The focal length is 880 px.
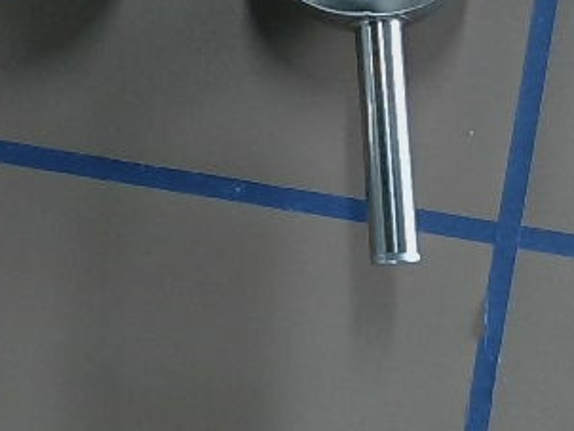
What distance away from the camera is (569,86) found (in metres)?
0.375

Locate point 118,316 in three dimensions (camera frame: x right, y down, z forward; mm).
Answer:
(-73, 44, 388)

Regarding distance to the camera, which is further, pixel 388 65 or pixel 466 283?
pixel 466 283

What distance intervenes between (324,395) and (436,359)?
5.1 cm

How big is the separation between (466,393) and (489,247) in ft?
0.208

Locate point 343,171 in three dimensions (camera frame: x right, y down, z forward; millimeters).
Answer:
(24, -19, 381)

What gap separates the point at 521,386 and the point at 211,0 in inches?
8.44

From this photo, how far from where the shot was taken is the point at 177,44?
38.4 centimetres

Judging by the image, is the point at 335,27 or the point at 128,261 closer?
the point at 335,27

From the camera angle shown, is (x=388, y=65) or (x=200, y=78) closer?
(x=388, y=65)

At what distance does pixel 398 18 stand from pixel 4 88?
0.178 meters

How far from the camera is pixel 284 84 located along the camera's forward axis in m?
0.382

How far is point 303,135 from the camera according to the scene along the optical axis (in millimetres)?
382

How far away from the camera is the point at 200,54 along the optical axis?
38.4cm

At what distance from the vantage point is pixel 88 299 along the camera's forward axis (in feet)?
1.275

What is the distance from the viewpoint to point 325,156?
15.03 inches

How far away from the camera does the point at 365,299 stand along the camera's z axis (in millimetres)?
382

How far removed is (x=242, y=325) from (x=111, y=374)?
2.40 inches

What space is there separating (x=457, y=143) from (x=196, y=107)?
115mm

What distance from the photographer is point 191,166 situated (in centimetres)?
38.5

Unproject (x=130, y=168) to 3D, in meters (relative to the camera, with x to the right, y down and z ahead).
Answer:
(-0.069, -0.021, 0.386)
